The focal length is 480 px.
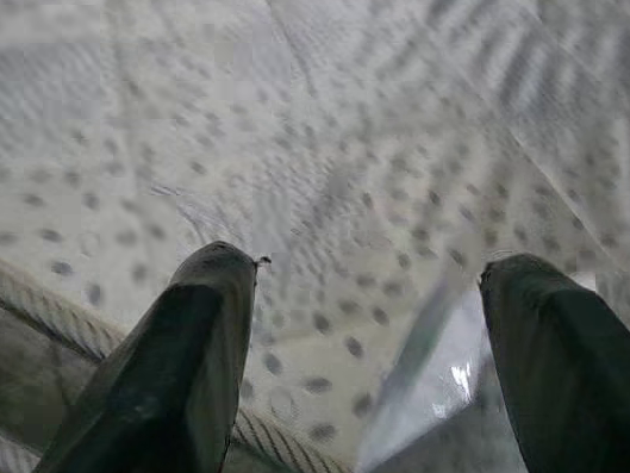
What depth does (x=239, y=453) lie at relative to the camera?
0.486 feet

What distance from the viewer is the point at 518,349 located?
83 mm

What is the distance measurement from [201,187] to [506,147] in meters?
0.159

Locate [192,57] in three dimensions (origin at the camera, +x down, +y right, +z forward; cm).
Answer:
(-9.8, -6.8, 26.9)

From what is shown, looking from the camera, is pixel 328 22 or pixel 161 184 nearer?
pixel 161 184

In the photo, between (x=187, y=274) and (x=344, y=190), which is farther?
(x=344, y=190)

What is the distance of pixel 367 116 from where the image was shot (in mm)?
256

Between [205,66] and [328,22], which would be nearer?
[205,66]

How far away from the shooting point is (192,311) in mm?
70

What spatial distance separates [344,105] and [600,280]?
0.150 meters

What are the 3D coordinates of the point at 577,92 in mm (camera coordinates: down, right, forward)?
(-90, 164, 298)

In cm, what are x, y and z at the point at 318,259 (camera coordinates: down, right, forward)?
(0.9, 0.1, 19.4)

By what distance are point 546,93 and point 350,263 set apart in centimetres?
18.8

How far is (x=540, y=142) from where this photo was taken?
26.0cm

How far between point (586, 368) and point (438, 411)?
0.077 meters

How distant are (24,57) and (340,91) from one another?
0.536ft

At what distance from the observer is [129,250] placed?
0.187 metres

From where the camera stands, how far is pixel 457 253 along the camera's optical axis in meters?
0.204

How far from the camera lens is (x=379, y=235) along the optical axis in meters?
0.205

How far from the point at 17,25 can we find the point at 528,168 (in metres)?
0.283

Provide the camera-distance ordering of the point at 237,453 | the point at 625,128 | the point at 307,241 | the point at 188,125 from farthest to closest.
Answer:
the point at 625,128 → the point at 188,125 → the point at 307,241 → the point at 237,453

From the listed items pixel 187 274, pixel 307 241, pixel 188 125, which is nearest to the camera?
pixel 187 274

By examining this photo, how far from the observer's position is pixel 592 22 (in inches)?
14.31
